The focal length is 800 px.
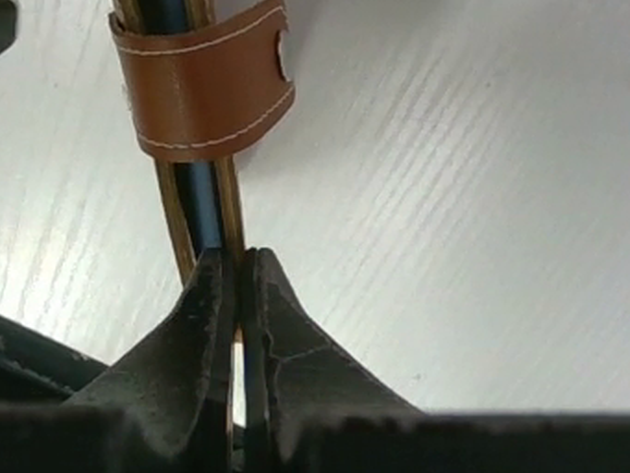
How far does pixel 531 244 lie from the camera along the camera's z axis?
0.728 feet

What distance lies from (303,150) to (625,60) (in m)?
0.08

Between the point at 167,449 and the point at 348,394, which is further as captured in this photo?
the point at 348,394

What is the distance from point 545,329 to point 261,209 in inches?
3.46

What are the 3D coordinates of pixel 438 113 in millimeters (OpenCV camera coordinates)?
(31, -32, 206)

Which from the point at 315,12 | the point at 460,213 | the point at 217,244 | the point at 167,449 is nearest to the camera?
the point at 167,449

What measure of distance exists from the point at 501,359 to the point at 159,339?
165 millimetres

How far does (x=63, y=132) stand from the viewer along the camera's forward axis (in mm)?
228

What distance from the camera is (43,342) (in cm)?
27.8

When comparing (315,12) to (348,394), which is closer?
(348,394)

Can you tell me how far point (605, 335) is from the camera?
233 millimetres

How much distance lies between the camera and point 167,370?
0.09 metres

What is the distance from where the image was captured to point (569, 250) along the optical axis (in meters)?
0.22

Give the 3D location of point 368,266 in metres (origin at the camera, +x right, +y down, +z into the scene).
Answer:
(0.015, 0.008, 0.235)

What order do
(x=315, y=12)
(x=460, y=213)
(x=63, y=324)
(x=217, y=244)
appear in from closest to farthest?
(x=217, y=244) < (x=315, y=12) < (x=460, y=213) < (x=63, y=324)

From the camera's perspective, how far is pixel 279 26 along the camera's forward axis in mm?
145

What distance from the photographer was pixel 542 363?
0.24 meters

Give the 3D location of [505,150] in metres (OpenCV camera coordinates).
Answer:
(0.048, -0.022, 0.208)

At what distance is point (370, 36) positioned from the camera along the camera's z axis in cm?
19.8

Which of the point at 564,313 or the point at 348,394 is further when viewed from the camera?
the point at 564,313

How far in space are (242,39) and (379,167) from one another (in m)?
0.09

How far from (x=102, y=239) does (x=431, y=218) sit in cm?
10.1

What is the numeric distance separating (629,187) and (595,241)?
0.057 feet
